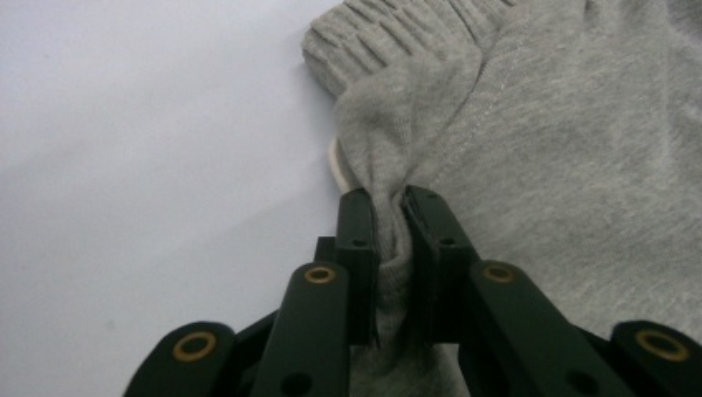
<question>The surface at 28,346 and the surface at 224,100: which one is nearer to the camera? Reply in plain English.</question>
<answer>Of the surface at 28,346 and the surface at 224,100, the lower depth value goes to the surface at 28,346.</answer>
<question>I want to know how far the surface at 177,83 is from the surface at 532,212. Reply in plain English.</question>
<answer>The straight-line distance between the surface at 177,83 and the surface at 532,212 is 0.12 meters.</answer>
<question>For this image, determine the depth of the surface at 363,157. Reply in plain English.</question>
<answer>The photo places the surface at 363,157 at a depth of 0.10 meters.</answer>
<question>checking depth order, the surface at 532,212 or the surface at 225,171 nearer the camera? Reply in plain English.</question>
<answer>Looking at the surface at 532,212 and the surface at 225,171, what sits nearer the lens is the surface at 532,212.</answer>
<question>From this vantage point, how far off is the surface at 177,83? Reply in plain English.</question>
<answer>The distance from the camera to the surface at 177,83 is 0.13 meters.</answer>
